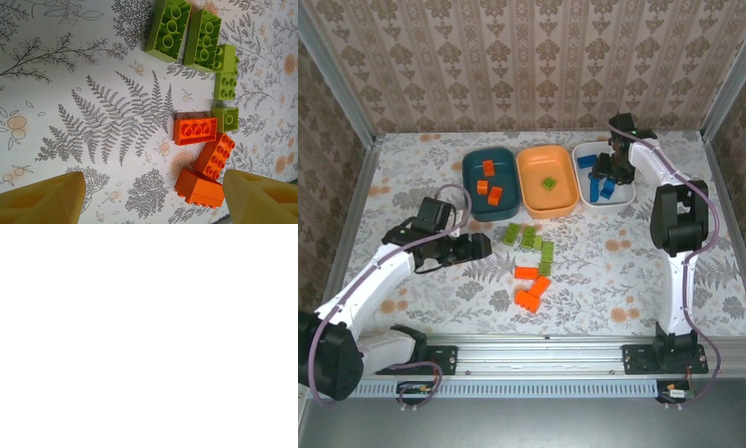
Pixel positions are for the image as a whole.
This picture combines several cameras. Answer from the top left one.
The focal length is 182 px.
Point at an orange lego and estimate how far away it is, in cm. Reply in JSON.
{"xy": [199, 188], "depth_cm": 22.2}
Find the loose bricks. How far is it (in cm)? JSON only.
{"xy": [183, 131], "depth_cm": 22.4}
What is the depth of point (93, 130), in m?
0.18
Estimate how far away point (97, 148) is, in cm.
18.7
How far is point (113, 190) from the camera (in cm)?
20.1
